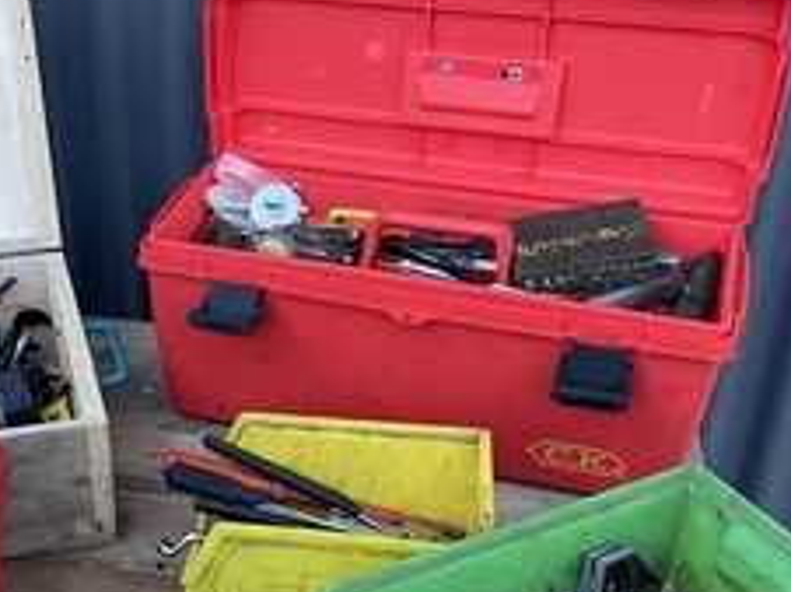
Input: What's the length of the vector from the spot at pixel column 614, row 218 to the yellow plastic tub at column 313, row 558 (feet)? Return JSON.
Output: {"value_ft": 1.2}
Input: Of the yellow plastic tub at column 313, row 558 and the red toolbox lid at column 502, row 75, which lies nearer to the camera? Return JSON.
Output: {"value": "yellow plastic tub"}
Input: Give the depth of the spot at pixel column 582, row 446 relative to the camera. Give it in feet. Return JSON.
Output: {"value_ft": 3.9}
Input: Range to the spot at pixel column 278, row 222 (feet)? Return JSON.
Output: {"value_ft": 4.3}
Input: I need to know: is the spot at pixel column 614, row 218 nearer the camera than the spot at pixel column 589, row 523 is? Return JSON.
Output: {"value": false}
